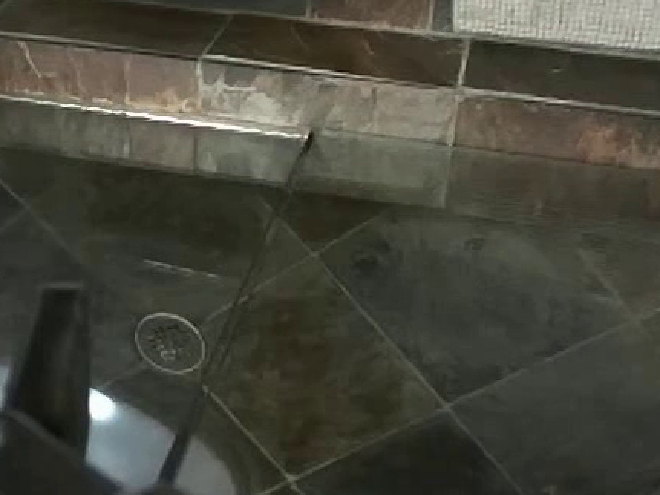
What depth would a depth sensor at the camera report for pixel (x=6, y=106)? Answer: About 1.39 m from the camera.
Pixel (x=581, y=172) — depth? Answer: The camera is 1.32 m from pixel (x=581, y=172).
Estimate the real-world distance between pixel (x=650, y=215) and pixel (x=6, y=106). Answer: Around 0.79 m.
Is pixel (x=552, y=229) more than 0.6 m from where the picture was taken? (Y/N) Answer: Y
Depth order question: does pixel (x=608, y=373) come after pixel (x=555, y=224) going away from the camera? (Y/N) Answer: N
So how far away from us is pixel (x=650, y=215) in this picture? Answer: Somewhere near 1.34 m.
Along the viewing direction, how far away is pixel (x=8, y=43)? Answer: Estimated at 1.34 m.
